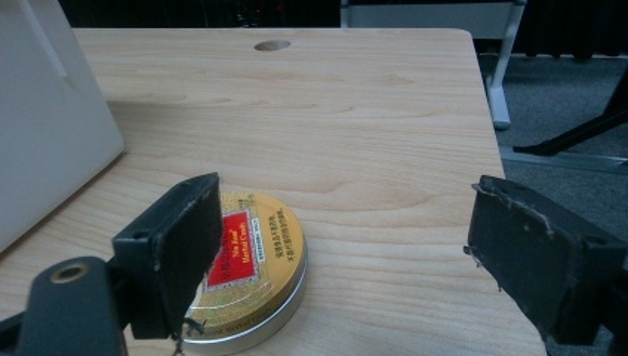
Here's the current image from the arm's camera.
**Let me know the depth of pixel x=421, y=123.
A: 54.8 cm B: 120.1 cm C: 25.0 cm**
C

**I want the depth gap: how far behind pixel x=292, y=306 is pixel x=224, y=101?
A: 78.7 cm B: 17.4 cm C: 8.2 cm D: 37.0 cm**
B

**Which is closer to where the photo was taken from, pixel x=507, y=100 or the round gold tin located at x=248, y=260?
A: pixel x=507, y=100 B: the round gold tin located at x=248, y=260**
B

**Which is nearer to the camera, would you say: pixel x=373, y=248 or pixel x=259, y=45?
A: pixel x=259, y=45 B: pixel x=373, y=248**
B

